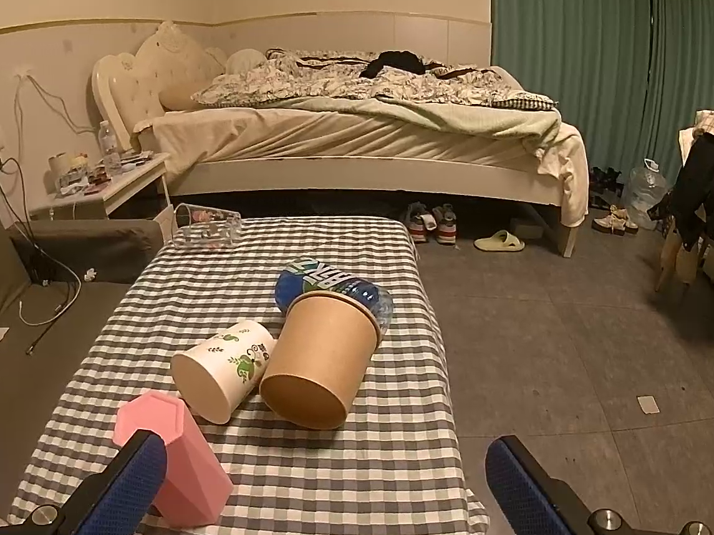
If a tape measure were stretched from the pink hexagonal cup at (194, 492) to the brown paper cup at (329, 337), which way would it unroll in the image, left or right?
right
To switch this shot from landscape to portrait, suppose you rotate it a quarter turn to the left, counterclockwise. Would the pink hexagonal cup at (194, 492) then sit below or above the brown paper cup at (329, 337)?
below
